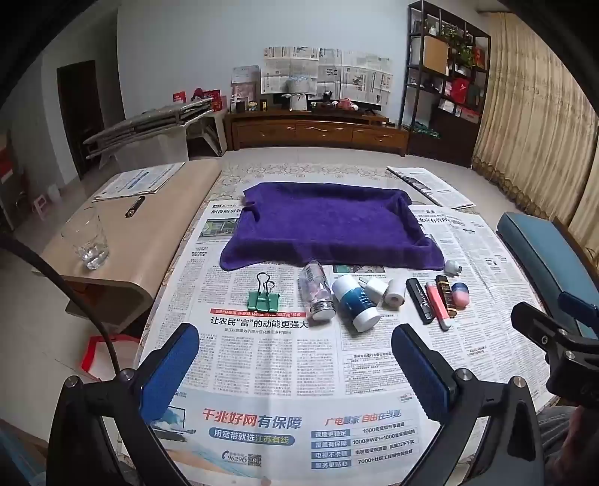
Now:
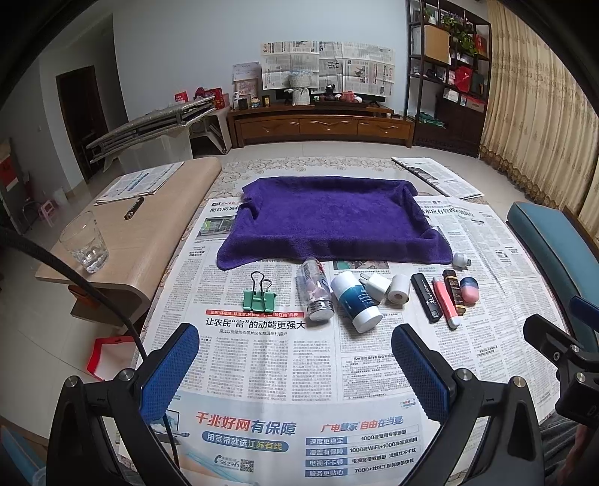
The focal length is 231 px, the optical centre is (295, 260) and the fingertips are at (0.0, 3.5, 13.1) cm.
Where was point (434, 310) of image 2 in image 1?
[427, 313]
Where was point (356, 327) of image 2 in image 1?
[357, 327]
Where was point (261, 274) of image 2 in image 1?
[266, 276]
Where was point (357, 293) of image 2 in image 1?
[357, 295]
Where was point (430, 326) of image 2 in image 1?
[424, 327]
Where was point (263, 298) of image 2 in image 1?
[267, 298]
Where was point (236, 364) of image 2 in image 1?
[242, 361]
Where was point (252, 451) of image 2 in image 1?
[259, 445]
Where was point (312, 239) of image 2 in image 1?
[314, 243]
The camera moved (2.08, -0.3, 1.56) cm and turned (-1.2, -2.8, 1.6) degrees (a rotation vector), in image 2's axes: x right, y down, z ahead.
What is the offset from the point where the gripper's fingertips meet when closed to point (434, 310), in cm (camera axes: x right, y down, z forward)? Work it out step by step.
Same point in image 1: (427, 313)
Lens distortion: too large to triangulate
Estimated depth ≈ 26.7 cm
Right of the camera ≈ 18.8 cm
Down from the camera ≈ 6.9 cm
Offset = (right, down, depth) − fingertips = (18.8, 6.9, 26.7) − (0.0, 3.5, 13.1) = (18.8, 3.4, 13.6) cm
Would closing now pinch that exact spot? no
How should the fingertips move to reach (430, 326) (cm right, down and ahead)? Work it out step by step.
Same point in image 1: (424, 327)
Lens distortion: noticeable, but triangulation still works here
With the camera's turn undone = (424, 327) rotated by (1.2, 2.8, -1.6) degrees = (440, 320)
Shift in x = 440 − 430 = 10 px
Pixels from centre = 440 − 295 = 145 px
Depth = (focal length × move right − pixels from centre × move ahead) / shift = (231 × 2.08 − 145 × 1.56) / 10 = (480.48 − 226.2) / 10 = 254.28 / 10 = 25.4 cm
Right of the camera ≈ 17.5 cm
Down from the camera ≈ 8.7 cm
Offset = (right, down, depth) − fingertips = (17.5, 8.7, 25.4) − (0.0, 3.5, 13.1) = (17.5, 5.2, 12.3) cm
Would closing now pinch that exact spot? no
